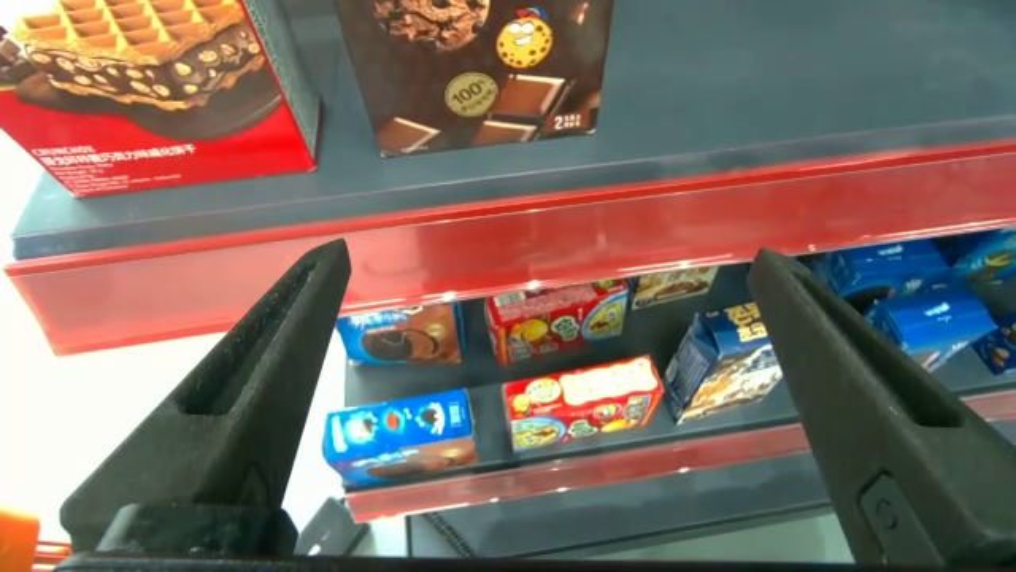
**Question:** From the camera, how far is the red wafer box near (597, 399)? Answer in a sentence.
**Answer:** The camera is 47.6cm from the red wafer box near (597, 399).

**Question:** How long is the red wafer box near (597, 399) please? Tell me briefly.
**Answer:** Looks like 14.6cm.

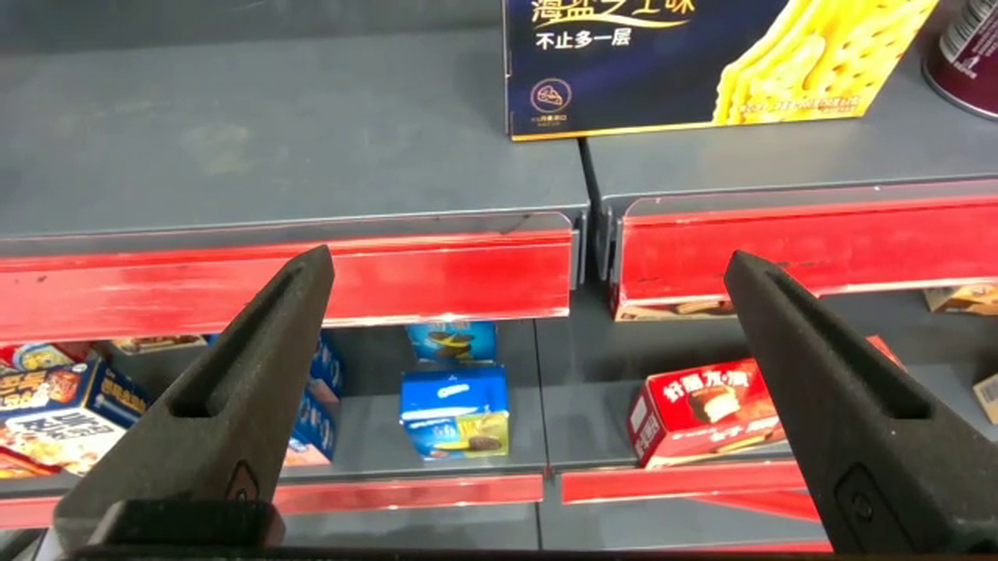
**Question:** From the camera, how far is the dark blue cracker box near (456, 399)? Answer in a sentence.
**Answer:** The camera is 45.3cm from the dark blue cracker box near (456, 399).

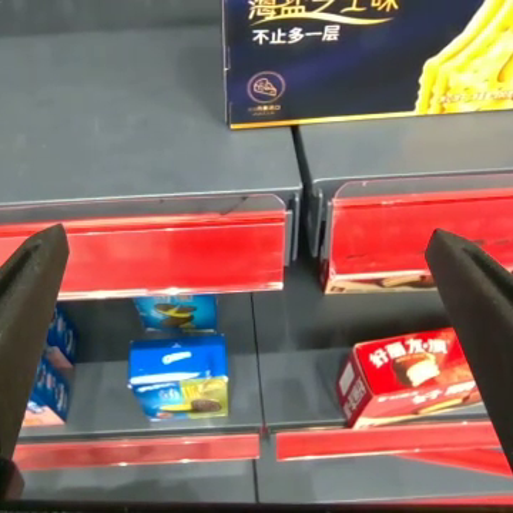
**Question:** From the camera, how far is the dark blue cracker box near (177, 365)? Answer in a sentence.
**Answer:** The camera is 45.3cm from the dark blue cracker box near (177, 365).

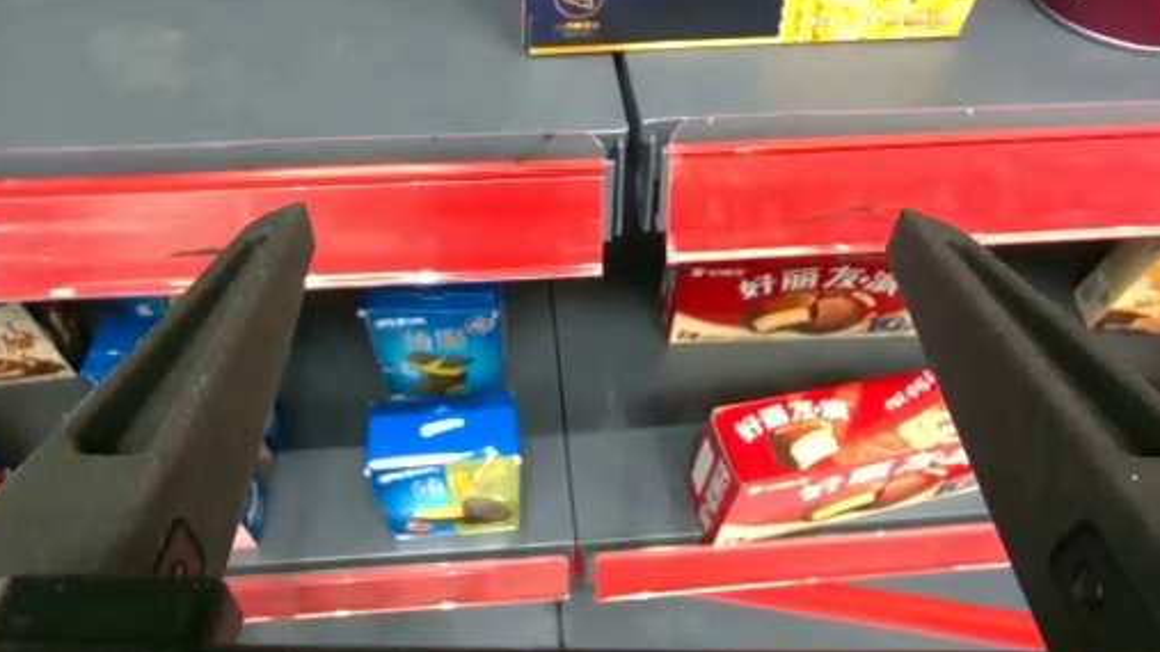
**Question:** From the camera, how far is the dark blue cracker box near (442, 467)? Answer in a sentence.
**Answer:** The camera is 46.7cm from the dark blue cracker box near (442, 467).

